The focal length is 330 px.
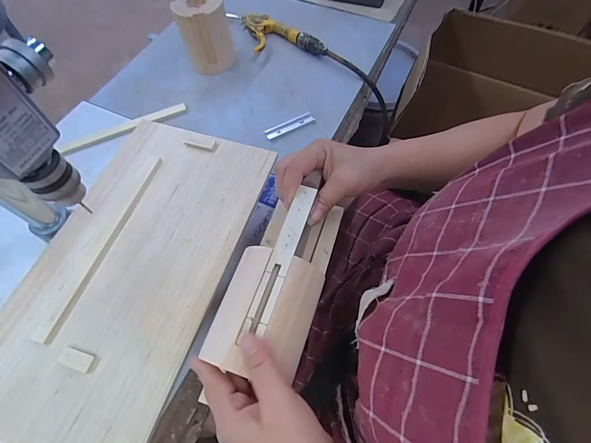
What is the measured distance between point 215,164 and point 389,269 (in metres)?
0.270

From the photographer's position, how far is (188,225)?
394mm

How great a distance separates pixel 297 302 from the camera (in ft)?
0.887

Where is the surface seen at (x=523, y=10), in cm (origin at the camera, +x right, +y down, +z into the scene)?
(80.5, -74.6, 116.0)

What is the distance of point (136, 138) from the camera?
0.466m

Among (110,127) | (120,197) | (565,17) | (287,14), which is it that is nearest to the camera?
(120,197)

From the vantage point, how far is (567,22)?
3.933 feet

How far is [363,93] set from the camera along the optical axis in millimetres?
564

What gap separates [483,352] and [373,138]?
0.879 m

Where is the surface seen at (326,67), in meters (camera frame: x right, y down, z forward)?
(0.052, -0.261, 0.557)

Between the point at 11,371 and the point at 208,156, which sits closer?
the point at 11,371

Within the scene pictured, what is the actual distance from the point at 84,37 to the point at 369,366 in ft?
2.597

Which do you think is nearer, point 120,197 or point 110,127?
point 120,197

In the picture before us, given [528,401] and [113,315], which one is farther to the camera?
[113,315]

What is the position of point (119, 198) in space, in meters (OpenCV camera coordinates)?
(-0.220, -0.029, 0.409)

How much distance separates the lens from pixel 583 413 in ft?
0.423

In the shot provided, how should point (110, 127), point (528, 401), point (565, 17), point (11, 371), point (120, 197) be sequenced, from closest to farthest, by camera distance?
point (528, 401) → point (11, 371) → point (120, 197) → point (110, 127) → point (565, 17)

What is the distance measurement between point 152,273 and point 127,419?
0.139 metres

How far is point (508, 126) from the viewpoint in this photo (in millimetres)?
343

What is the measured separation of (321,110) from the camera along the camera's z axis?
52.0cm

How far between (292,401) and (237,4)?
0.766 m

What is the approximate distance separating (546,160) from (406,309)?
12.0 centimetres

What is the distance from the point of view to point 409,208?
51.5cm
